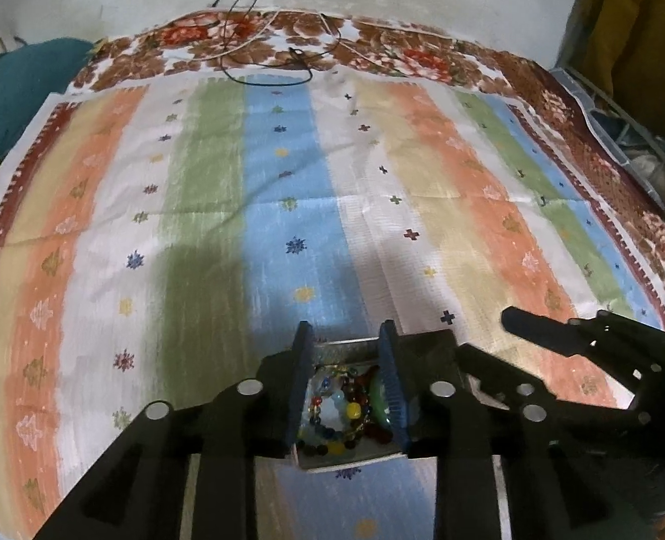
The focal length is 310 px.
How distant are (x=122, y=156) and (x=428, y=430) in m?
0.510

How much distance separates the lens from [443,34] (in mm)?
773

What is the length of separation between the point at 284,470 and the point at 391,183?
1.210ft

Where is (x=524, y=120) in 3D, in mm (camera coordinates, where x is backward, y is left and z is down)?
(-694, -557, -432)

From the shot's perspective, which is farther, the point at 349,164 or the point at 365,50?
the point at 365,50

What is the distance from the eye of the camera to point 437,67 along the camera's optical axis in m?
0.698

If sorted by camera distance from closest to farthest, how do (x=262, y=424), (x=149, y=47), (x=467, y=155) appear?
1. (x=262, y=424)
2. (x=467, y=155)
3. (x=149, y=47)

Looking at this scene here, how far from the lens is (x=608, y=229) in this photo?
0.486 m

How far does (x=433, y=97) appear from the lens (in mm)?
614

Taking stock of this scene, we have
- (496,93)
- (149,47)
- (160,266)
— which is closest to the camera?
(160,266)

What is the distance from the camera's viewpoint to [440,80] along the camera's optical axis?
0.683 metres

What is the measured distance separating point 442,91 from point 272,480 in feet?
2.700

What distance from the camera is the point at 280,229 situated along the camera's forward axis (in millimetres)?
349

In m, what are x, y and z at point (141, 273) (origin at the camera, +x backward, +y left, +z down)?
(-0.287, 0.205, 0.006)

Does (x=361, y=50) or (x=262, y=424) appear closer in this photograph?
(x=262, y=424)

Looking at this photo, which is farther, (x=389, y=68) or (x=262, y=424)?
(x=389, y=68)

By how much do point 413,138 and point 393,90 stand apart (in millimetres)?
193

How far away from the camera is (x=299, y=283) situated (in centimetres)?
31.7

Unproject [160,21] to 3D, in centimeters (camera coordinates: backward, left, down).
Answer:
(-56.8, 51.0, -70.4)

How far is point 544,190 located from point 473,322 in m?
0.397

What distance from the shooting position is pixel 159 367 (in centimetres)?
23.8

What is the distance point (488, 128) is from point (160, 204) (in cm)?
67.5

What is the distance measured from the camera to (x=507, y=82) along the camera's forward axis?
0.751 m
